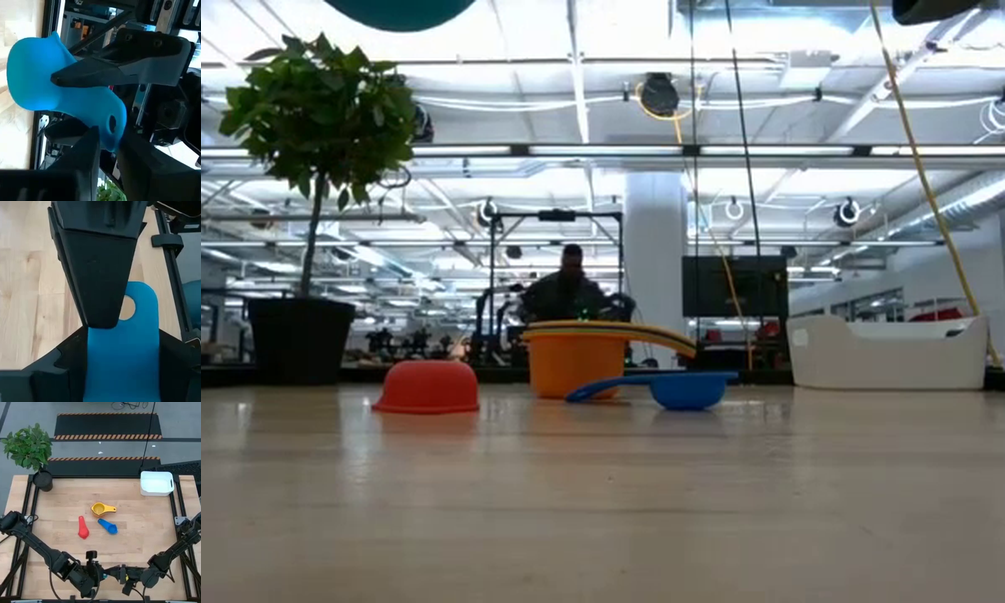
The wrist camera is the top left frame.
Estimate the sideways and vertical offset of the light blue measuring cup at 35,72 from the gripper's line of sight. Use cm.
Left 4.5 cm, then up 3.2 cm
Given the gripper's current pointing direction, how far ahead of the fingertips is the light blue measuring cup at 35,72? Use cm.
1.9 cm
